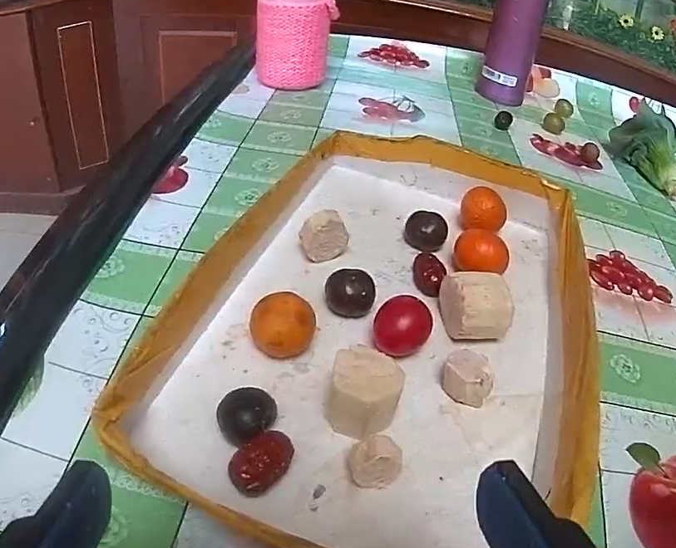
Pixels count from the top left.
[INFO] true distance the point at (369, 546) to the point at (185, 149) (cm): 33.4
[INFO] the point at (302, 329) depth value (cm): 24.3
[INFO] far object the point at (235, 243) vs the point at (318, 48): point at (318, 48)
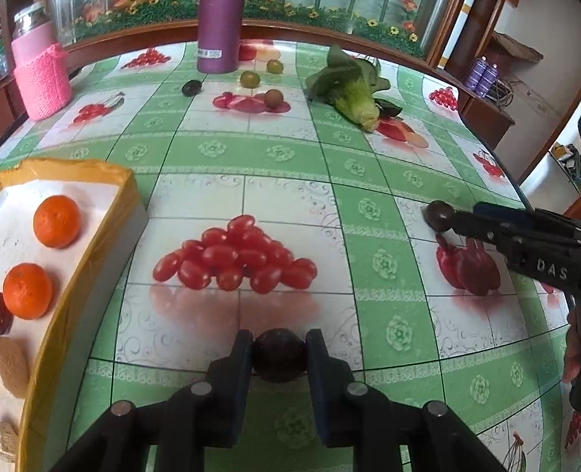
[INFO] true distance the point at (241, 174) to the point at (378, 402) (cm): 17.8
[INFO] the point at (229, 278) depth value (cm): 14.7
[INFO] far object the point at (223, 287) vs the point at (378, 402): point at (223, 287)
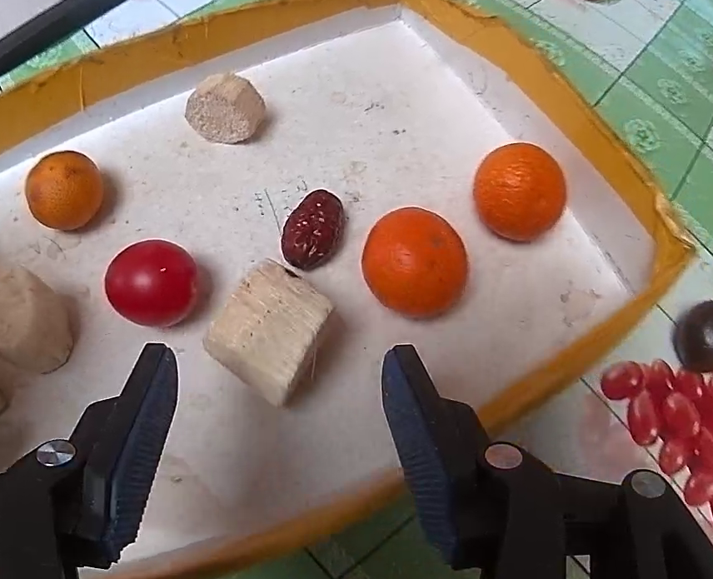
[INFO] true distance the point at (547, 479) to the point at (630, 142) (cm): 19.9
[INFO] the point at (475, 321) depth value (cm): 17.7
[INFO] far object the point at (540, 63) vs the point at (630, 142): point at (630, 142)
